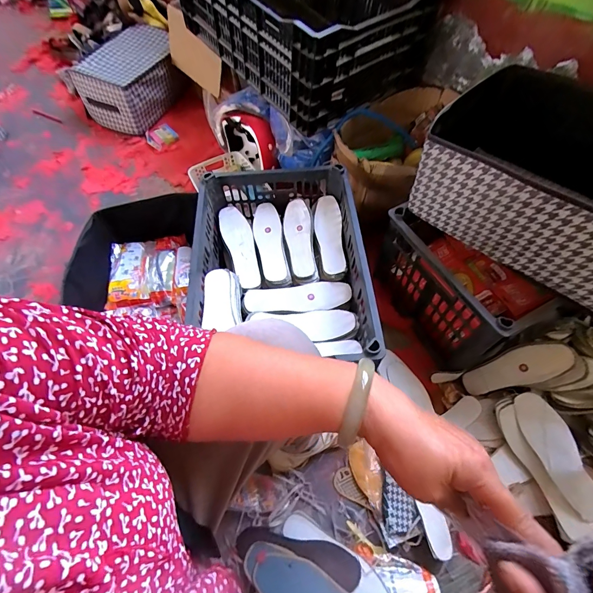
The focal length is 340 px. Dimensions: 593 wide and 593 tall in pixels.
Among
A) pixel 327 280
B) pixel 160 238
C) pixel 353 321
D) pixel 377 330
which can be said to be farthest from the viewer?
pixel 160 238

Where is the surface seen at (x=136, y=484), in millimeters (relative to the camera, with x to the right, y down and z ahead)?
(-116, 136, 245)

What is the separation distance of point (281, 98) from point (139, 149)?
725 millimetres

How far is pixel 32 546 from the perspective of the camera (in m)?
0.170

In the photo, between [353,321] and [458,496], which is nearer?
[458,496]

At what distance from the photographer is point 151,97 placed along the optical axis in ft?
4.571

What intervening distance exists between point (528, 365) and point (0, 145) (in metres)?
2.056

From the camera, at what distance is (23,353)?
19.6cm

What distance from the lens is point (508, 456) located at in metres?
0.682

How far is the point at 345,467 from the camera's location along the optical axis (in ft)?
2.381

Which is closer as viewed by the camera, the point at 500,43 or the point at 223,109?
the point at 500,43

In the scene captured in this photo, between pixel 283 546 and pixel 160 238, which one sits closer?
pixel 283 546

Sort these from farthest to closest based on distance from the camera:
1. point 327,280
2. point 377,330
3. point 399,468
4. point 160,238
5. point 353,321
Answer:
point 160,238 → point 327,280 → point 353,321 → point 377,330 → point 399,468

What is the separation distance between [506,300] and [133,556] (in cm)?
88.2

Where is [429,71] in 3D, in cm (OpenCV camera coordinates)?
(37.2, -63.3, 95.7)

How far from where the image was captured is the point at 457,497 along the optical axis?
254 mm

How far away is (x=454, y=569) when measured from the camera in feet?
2.124

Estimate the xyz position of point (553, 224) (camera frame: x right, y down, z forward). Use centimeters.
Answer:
(39.6, -11.1, 52.7)

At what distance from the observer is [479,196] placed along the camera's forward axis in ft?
1.911

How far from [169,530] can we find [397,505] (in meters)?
0.554

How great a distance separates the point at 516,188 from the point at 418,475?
487 mm

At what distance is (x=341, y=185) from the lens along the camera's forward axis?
2.650 ft

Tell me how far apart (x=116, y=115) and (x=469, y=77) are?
1313mm
